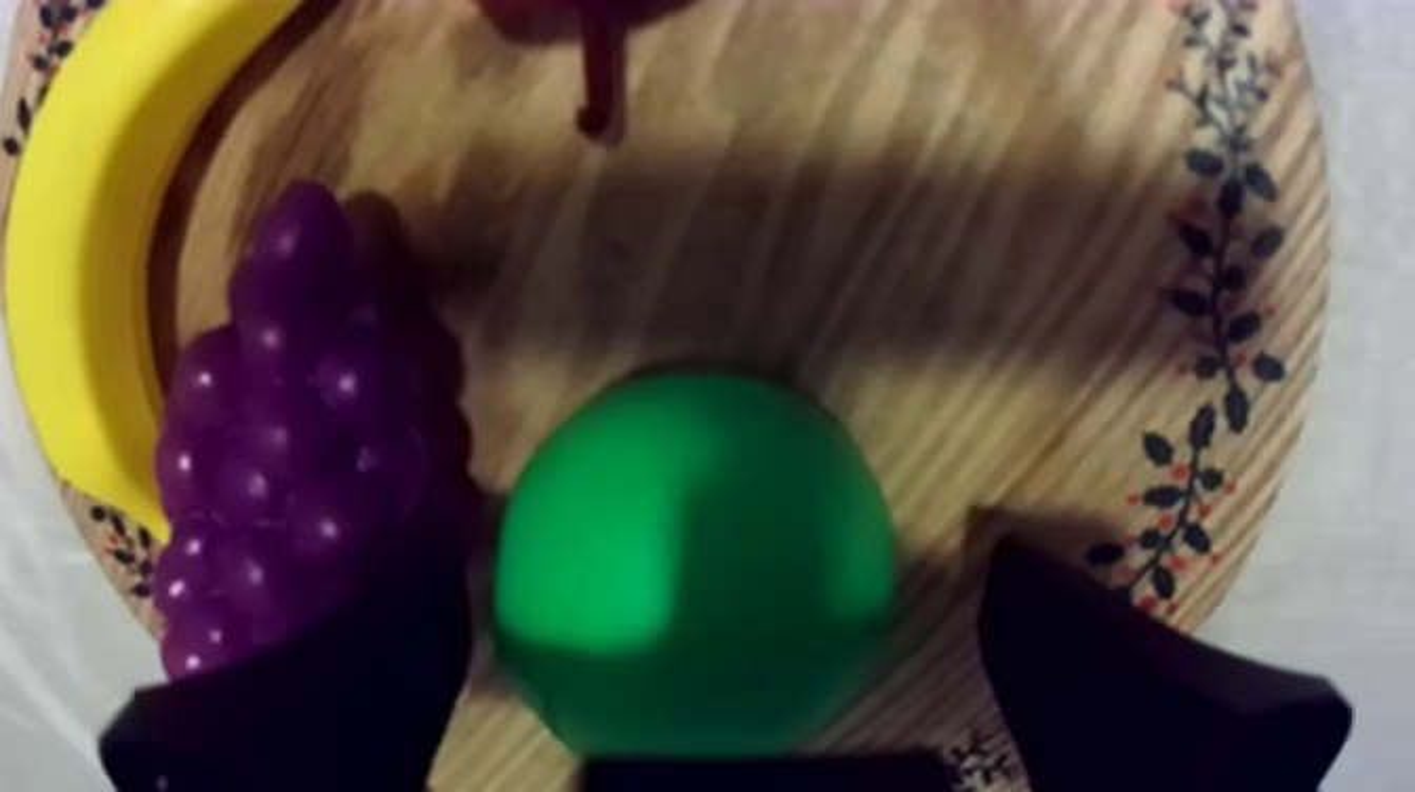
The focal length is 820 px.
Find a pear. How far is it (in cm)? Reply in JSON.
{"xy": [674, 485], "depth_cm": 11.0}
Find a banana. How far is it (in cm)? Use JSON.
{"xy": [108, 230], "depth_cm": 13.6}
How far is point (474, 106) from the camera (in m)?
0.148
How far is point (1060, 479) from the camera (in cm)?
14.9
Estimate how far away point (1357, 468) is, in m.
0.143
